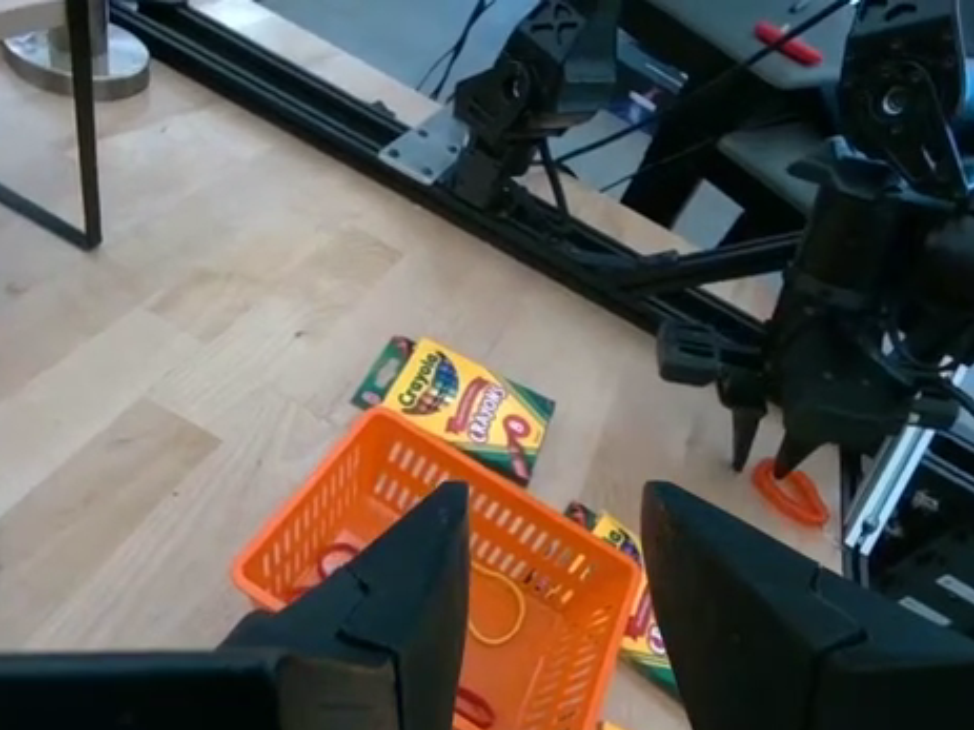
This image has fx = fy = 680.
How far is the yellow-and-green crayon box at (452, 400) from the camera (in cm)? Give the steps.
Real span: about 11.5 cm
Edges: (375, 363), (542, 443)
Span in pixels = sqrt((542 - 375)^2 + (443 - 363)^2) = 185 px
Depth = focal length * real span / span in pixels = 680 * 11.5 / 185 = 42.3 cm
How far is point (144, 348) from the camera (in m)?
0.377
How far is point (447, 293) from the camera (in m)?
0.501
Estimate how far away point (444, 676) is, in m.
0.081
